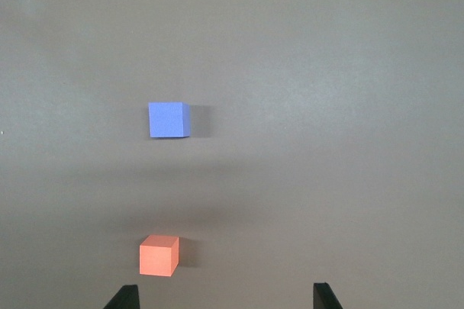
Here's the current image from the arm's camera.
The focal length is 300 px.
**Question:** If the camera panned left, would the orange block at (158, 255)'s distance from the centre of the view grow?
**Answer:** No

**Question:** To slide the orange block at (158, 255) away from the centre of the photo, which side of it should you push on, left or right?
**Answer:** Right

